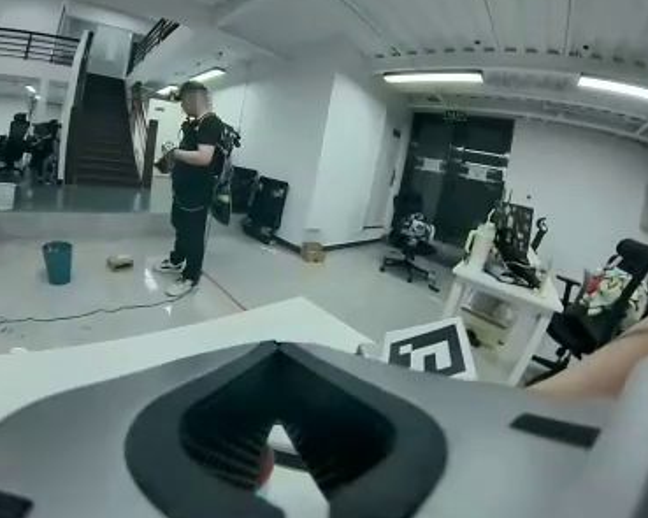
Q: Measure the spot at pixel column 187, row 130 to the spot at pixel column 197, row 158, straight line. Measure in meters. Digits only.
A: 0.26
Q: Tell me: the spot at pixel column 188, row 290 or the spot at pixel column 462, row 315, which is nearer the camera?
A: spot at pixel column 188, row 290
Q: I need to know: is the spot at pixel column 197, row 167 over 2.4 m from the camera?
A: No.
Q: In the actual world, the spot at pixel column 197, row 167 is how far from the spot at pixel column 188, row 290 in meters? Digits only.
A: 1.05
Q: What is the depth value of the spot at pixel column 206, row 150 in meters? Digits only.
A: 1.51
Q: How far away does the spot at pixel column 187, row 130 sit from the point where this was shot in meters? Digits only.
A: 1.52
